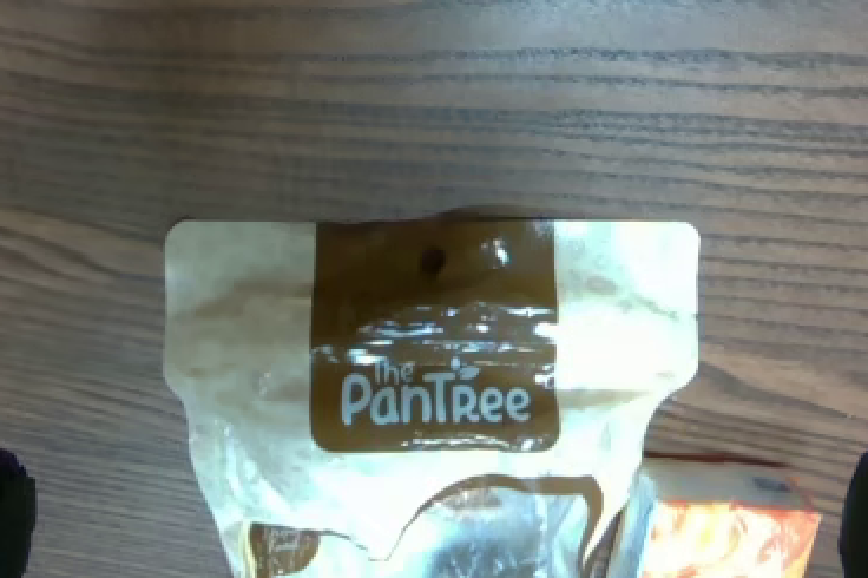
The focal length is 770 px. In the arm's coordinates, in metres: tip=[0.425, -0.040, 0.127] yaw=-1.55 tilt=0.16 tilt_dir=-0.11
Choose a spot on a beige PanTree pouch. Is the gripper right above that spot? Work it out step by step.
Beige PanTree pouch: at (425, 366)
Going straight down, the gripper lands at: (413, 208)
Error right in the image ≈ 0.003 m
Error up in the image ≈ -0.039 m
Image right, in the arm's axes = (cos(yaw), sin(yaw)) = (cos(-1.55), sin(-1.55)) = (0.021, -1.000)
Image up, in the arm's axes = (-sin(yaw), cos(yaw)) = (1.000, 0.021)
Move = error right * image right + error up * image up = 0.003 * (0.021, -1.000) + (-0.039) * (1.000, 0.021) = (-0.039, -0.004) m
Goal = tip + move = (0.425, -0.040) + (-0.039, -0.004) = (0.386, -0.044) m
Length of the move = sqrt((-0.039)^2 + (-0.004)^2) = 0.039 m
Lined up (within 0.02 m)? 0.039 >= 0.02, so no
